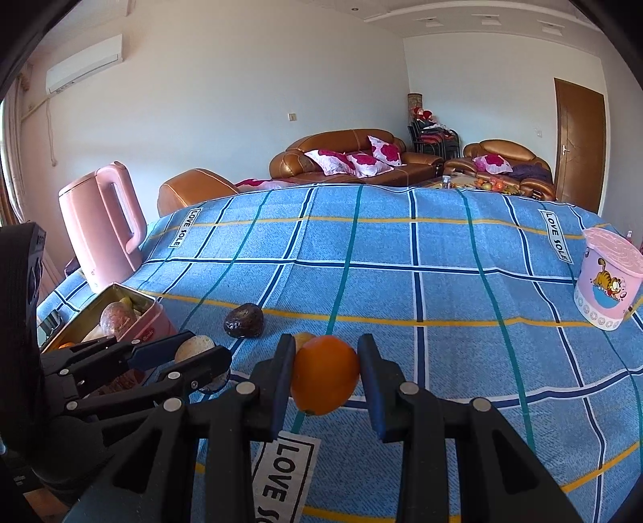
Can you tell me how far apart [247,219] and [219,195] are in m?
0.830

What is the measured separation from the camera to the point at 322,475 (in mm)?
110

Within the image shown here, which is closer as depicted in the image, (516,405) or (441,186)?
(516,405)

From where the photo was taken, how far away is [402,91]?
10.381 ft

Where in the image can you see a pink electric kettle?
(105,225)

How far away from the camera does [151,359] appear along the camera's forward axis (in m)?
0.130

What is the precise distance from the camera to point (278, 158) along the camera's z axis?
230.4 cm

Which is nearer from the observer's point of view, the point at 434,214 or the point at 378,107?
the point at 434,214

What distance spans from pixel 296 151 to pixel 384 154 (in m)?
1.066

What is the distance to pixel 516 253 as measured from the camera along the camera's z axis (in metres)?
0.240

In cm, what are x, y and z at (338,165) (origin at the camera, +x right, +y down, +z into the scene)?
(12.6, -102.0, 209.8)

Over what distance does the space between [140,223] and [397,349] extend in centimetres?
42.9

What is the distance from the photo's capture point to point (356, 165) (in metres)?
2.248

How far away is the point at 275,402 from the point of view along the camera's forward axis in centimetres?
7.4

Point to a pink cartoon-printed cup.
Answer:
(609, 277)

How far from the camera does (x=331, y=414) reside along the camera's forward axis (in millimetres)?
145

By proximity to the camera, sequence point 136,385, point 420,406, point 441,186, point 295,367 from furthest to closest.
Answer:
point 441,186 > point 136,385 > point 295,367 > point 420,406

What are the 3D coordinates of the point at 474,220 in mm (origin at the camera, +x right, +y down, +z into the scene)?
(198, -75, 276)

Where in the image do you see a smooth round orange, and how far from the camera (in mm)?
[324, 374], 100 mm

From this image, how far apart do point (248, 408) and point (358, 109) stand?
362.4 centimetres
